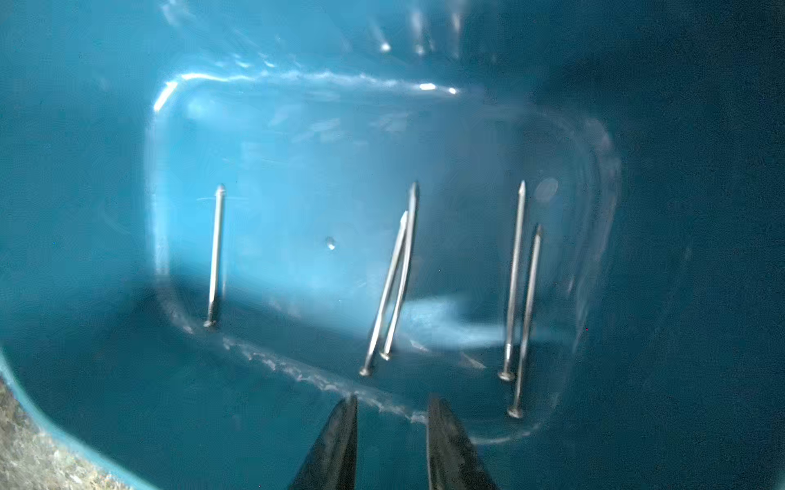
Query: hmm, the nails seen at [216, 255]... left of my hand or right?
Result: Left.
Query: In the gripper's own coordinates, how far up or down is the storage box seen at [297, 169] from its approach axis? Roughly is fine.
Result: Up: 0.06 metres.
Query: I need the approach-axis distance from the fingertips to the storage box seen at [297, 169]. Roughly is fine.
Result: 0.07 metres.
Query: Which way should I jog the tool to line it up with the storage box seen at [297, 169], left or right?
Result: Left.
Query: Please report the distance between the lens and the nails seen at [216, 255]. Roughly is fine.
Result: 0.15 metres.
